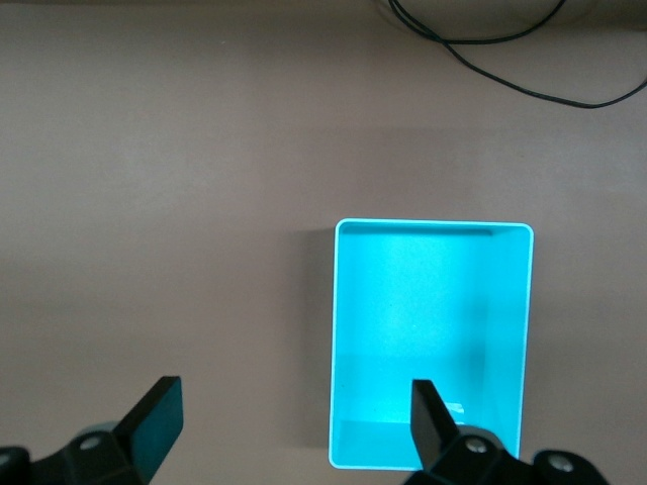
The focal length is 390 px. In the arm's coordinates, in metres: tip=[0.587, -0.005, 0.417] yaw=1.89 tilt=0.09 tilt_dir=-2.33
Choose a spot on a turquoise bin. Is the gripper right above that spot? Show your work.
Turquoise bin: pixel (432, 293)
Where the gripper would land: (327, 272)
Gap right in the image: about 0.154 m
Gap up in the image: about -0.033 m
Image right, in the arm's axes = (cos(yaw), sin(yaw)) = (cos(1.89), sin(1.89)) = (-0.314, 0.949)
Image up, in the arm's axes = (-sin(yaw), cos(yaw)) = (-0.949, -0.314)
Move = gap right * image right + gap up * image up = 0.154 * (-0.314, 0.949) + (-0.033) * (-0.949, -0.314) = (-0.017, 0.157) m
Goal = tip + move = (0.587, -0.005) + (-0.017, 0.157) = (0.570, 0.152) m
Length of the move = sqrt((-0.017)^2 + 0.157^2) = 0.158 m
Lined up (within 0.02 m)? 0.158 >= 0.02, so no
